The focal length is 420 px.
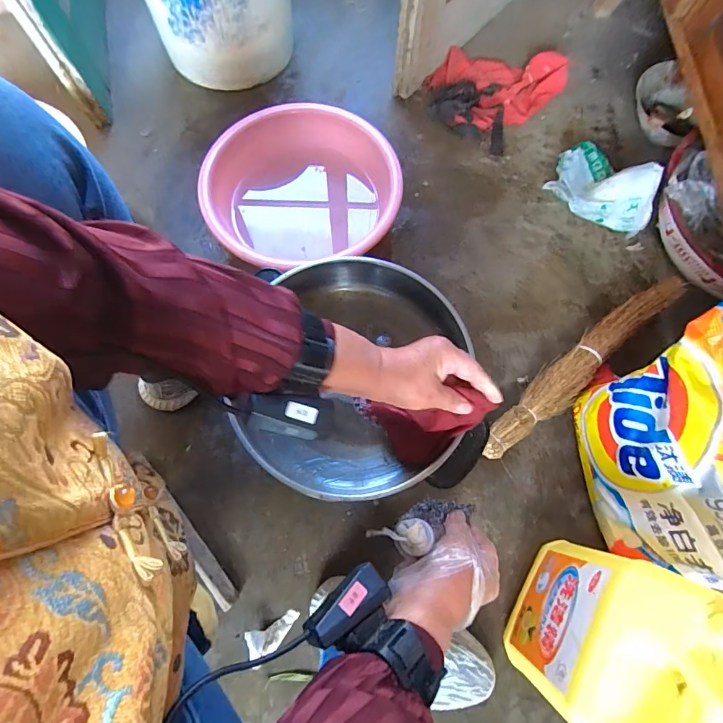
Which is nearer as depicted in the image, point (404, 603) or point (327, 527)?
point (404, 603)

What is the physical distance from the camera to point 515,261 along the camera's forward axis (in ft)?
2.501

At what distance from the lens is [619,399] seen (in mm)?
563

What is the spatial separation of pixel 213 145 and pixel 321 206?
133.0 cm

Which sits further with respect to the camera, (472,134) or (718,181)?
(472,134)

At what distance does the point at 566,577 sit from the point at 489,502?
0.494 ft

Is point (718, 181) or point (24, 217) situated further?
point (718, 181)

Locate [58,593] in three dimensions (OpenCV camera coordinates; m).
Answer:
(-0.113, 0.086, 0.156)

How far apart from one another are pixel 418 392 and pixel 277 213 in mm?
1826

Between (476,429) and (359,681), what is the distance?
29.2 cm

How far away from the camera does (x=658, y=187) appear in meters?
0.677

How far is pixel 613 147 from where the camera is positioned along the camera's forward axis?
843mm

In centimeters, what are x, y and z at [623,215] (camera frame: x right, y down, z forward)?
(45.5, -25.4, 72.7)

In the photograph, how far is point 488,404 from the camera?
1.412ft

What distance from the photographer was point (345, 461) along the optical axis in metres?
0.563

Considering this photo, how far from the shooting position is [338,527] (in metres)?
0.617

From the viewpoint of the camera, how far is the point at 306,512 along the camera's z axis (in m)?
0.623

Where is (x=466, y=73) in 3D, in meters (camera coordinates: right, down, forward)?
(0.220, -0.604, 0.877)

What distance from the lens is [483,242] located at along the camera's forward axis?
77.7cm

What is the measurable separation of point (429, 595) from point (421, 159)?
0.768 m

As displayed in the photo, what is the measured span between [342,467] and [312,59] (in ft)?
2.816

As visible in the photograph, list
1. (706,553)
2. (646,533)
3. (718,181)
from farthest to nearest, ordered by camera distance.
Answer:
(718,181)
(646,533)
(706,553)

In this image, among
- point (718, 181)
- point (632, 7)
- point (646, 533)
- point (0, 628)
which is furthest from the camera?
point (632, 7)
